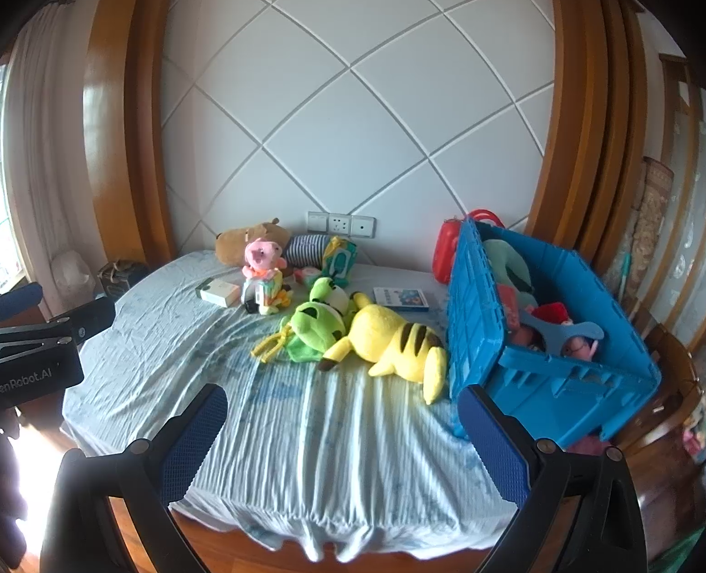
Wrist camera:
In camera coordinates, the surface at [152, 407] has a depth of 18.6 inches.
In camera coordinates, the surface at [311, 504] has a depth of 14.8 inches.
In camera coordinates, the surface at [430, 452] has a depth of 18.9 inches.
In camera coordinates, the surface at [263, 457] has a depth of 17.4 inches.
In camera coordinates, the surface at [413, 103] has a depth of 31.7 inches.
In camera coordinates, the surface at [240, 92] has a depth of 31.1 inches.
